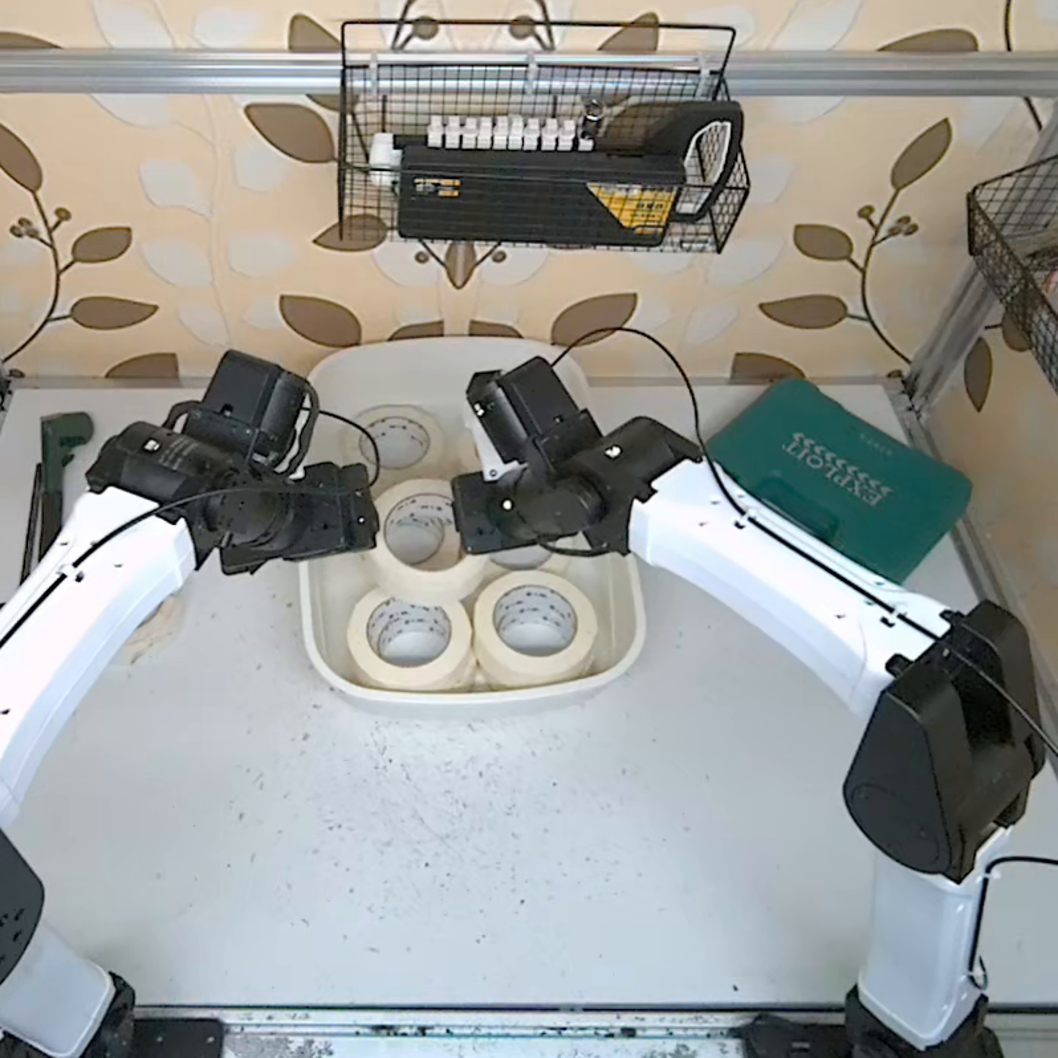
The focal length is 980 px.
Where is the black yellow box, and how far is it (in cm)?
(635, 179), 84.7 cm
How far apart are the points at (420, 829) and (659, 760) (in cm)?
23.8
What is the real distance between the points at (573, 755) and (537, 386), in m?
0.41
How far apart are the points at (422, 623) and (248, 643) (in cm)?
17.9
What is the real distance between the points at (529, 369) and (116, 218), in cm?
61.4
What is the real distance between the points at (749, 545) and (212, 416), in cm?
33.7
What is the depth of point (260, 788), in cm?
90.6
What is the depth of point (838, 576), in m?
0.54
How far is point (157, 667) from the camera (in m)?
0.98
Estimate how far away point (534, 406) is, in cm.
68.0
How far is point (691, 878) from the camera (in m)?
0.85
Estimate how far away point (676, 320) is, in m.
1.20
